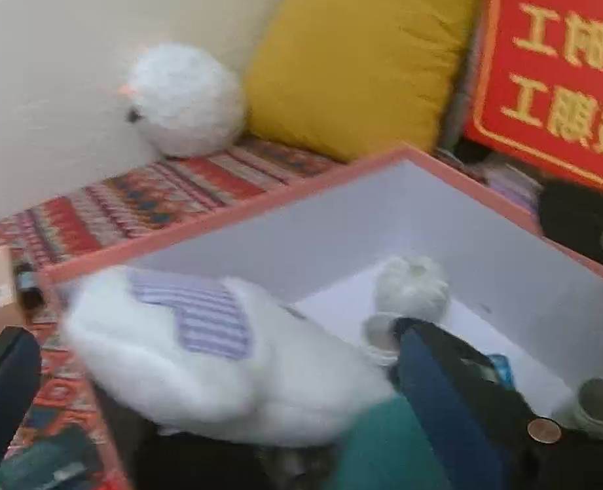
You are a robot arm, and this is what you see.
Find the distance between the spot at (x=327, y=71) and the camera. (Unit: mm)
668 mm.
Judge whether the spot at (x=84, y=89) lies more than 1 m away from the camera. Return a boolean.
False
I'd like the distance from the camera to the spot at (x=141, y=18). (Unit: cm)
63.2 cm.
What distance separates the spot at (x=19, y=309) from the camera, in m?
0.401 m.
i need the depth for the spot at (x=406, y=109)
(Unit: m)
0.610 m.
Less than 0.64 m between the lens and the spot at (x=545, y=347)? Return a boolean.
True
